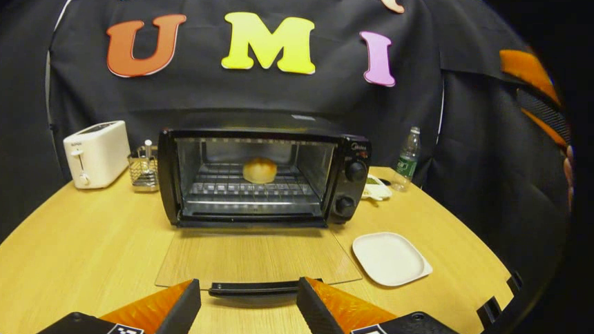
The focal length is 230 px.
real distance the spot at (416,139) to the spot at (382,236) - 0.330 metres
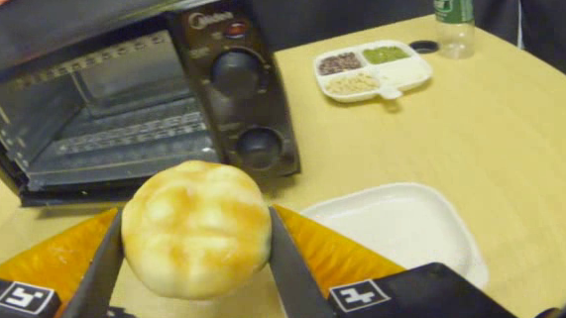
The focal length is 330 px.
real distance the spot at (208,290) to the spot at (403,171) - 0.240 metres
